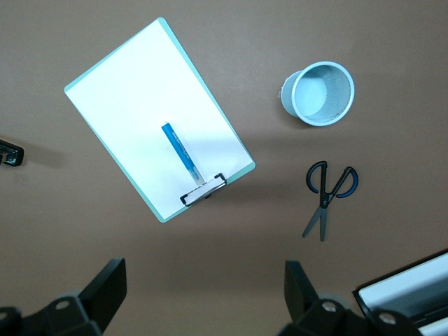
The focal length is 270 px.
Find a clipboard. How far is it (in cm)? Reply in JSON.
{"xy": [147, 85], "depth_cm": 48.1}
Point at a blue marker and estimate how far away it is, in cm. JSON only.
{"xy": [176, 143], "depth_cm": 49.2}
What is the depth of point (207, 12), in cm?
45.3
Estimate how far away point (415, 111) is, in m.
0.484
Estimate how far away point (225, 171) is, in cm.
51.5
